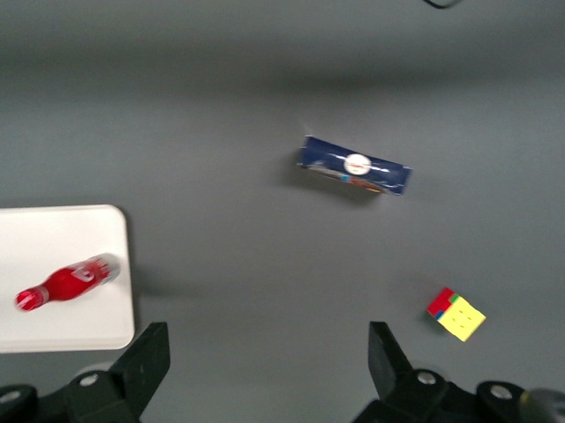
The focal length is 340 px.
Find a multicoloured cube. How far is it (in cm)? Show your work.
Location: (450, 308)
Endpoints: (445, 327), (465, 301)
Apparent span = √((465 - 445)² + (327 - 301)²) = 33 px
Real span ≈ 5.4 cm
Distance from the camera = focal length × real span / apparent span = 340 × 5.4 / 33 = 55.6 cm
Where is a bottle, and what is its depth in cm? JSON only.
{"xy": [75, 279], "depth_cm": 50.6}
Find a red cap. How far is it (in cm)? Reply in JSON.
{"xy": [30, 299], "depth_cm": 44.3}
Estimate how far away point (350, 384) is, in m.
0.633
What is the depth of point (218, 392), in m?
0.640
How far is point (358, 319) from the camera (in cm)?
62.2
